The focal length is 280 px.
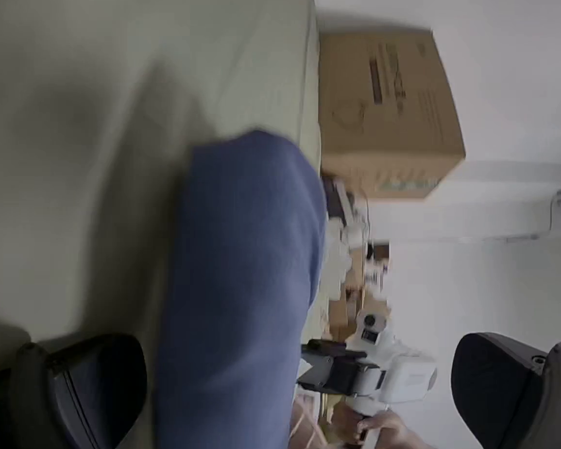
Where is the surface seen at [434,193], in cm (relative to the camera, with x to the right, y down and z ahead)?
(154.2, -30.2, 247.3)

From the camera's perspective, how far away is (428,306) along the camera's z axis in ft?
8.673

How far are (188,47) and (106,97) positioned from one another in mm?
59

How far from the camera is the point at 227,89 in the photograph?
0.147m

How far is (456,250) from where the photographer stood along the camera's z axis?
2.662 m

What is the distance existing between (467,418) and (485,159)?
276.1cm

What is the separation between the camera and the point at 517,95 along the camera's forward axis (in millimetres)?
1086

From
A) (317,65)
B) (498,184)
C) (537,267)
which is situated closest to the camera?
(317,65)

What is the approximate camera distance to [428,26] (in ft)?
2.713

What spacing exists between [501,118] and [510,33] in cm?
81.5

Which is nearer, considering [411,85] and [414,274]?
[411,85]

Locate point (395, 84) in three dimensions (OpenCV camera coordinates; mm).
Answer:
(402, -494, 837)

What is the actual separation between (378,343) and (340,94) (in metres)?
0.831

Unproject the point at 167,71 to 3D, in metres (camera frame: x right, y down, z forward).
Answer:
(-0.045, -0.058, 0.091)

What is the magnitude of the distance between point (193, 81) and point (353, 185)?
3.405 ft

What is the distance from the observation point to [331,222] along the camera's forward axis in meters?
0.957

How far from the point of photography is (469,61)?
3.162ft

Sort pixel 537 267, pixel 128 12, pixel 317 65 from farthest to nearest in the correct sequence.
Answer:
pixel 537 267 > pixel 317 65 > pixel 128 12

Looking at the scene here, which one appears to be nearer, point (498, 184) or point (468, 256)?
point (498, 184)

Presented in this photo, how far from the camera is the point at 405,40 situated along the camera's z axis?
868mm

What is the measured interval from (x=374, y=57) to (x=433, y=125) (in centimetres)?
35.7

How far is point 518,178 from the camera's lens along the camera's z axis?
6.518 feet

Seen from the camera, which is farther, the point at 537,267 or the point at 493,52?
the point at 537,267
